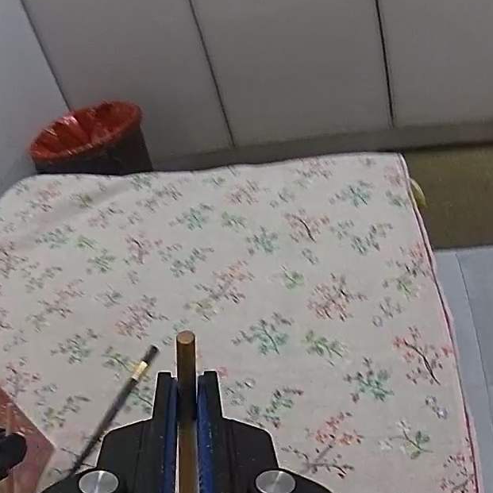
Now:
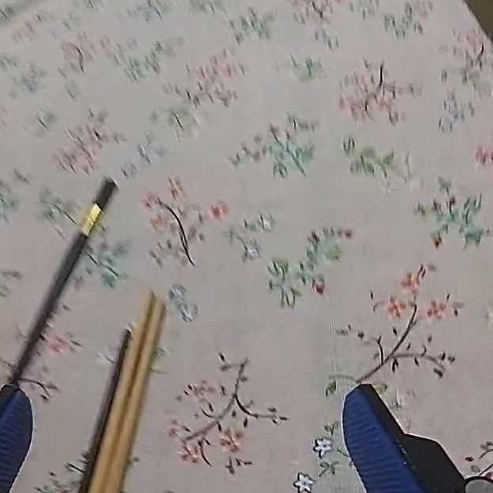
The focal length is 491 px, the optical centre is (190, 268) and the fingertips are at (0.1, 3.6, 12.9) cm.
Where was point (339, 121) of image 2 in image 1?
[306, 318]
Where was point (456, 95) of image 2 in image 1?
[390, 299]
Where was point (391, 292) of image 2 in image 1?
[319, 428]
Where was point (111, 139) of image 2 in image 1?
[157, 318]
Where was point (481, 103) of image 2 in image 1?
[407, 304]
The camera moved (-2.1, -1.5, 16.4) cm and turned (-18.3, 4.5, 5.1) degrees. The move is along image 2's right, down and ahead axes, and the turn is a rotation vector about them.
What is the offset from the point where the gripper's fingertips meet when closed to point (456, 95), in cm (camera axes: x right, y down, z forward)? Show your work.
Match in image 1: (390, 299)
Lens distortion: too large to triangulate
Depth by eye ≈ 26.6 cm
Right of the camera ≈ 17.0 cm
Down from the camera ≈ -11.0 cm
Offset = (right, down, depth) − fingertips = (17.0, -11.0, 26.6) − (0.1, 3.6, 12.9) = (16.9, -14.6, 13.7) cm
Between the fingers? no
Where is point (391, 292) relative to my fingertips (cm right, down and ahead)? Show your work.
Match in image 1: (319, 428)
Lens distortion: noticeable, but triangulation still works here
With the camera's turn undone = (319, 428) rotated by (18.3, -4.5, -5.1) degrees = (279, 255)
Disparity in x = 279 − 391 = -112 px
Pixels from centre = 279 − 190 = 89 px
Depth = (focal length × move right − pixels from centre × move ahead) / disparity = (491 × (-2.1) − 89 × 16.4) / (-112) = (-1031.1 − 1459.6) / (-112) = -2490.7 / (-112) = 22.2 cm
Right of the camera ≈ 9.7 cm
Down from the camera ≈ 1.2 cm
Offset = (right, down, depth) − fingertips = (9.7, 1.2, 22.2) − (0.1, 3.6, 12.9) = (9.6, -2.4, 9.3) cm
Between the fingers? no
